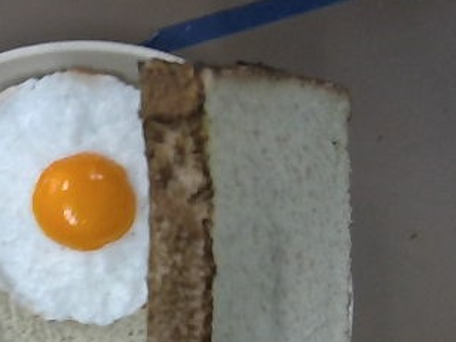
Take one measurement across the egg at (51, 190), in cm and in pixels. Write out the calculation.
True size: about 8.8 cm
Edges: (51, 73), (51, 318)
Apparent size = 318 - 73 = 245 px
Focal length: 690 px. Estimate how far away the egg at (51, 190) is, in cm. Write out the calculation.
Depth = focal length * true size / apparent size = 690 * 8.8 / 245 = 24.8 cm
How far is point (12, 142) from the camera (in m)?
0.24
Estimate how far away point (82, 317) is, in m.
0.25
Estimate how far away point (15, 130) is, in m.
0.24
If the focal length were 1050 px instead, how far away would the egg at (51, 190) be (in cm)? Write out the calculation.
Depth = focal length * true size / apparent size = 1050 * 8.8 / 245 = 37.7 cm
